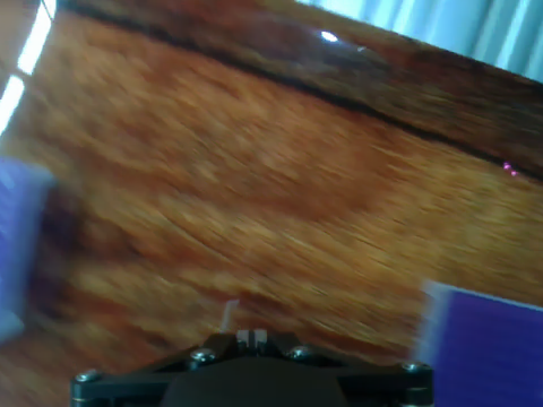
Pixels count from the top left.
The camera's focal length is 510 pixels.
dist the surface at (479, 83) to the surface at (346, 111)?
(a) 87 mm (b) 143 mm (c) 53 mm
a
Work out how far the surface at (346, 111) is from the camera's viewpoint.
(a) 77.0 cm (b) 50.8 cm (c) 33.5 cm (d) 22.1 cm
c
